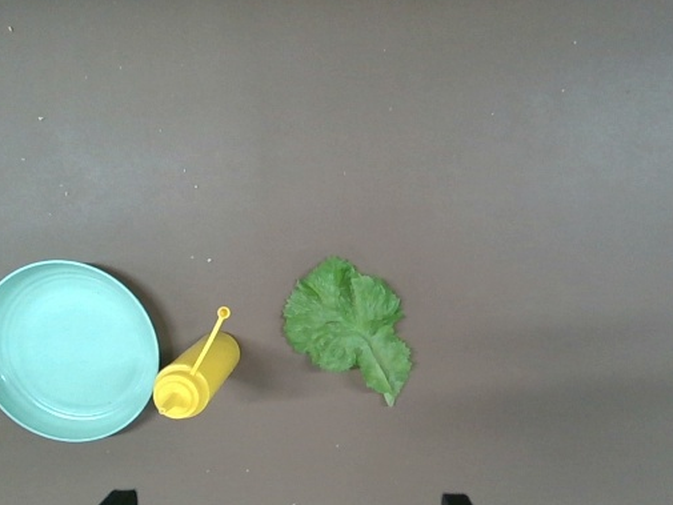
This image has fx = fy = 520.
1. Please state which is smaller in reality, the lettuce leaf or the mint green plate at (65,339).
(A) the mint green plate (B) the lettuce leaf
(B)
2. Imagine someone sliding the mint green plate at (65,339) over to the lettuce leaf. Right or left, in the image?
(A) right (B) left
(A)
3. Is the mint green plate at (65,339) sitting left or right of the yellow squeeze bottle in the photo?
(A) left (B) right
(A)
